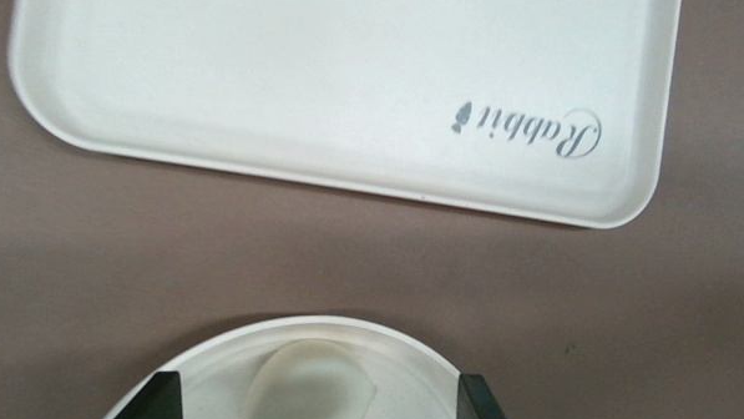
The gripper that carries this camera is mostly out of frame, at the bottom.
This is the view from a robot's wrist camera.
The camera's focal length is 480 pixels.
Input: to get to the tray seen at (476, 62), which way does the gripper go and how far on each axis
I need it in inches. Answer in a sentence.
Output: You'd move 2.9 inches to the right, 5.3 inches up and 3.4 inches forward.
